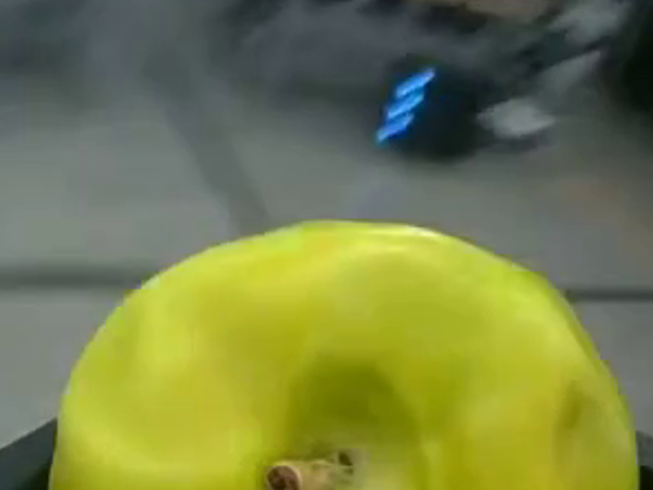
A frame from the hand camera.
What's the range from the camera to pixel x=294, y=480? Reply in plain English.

Pixel x=294, y=480 appears at a camera distance of 7.2cm.

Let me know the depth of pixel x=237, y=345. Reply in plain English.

The depth of pixel x=237, y=345 is 7.7cm.

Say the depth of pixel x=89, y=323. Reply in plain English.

The range from the camera to pixel x=89, y=323 is 194.9cm.

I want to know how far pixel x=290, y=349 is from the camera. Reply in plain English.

Pixel x=290, y=349 has a depth from the camera of 7.6cm.

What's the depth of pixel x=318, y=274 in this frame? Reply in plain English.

From the lens, pixel x=318, y=274 is about 7.9cm away.

